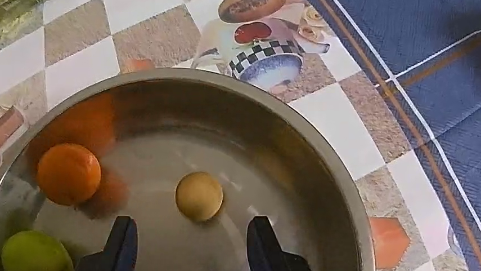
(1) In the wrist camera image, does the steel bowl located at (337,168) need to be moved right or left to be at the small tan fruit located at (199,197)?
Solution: Left.
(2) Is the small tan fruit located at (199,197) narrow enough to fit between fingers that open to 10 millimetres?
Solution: Nope.
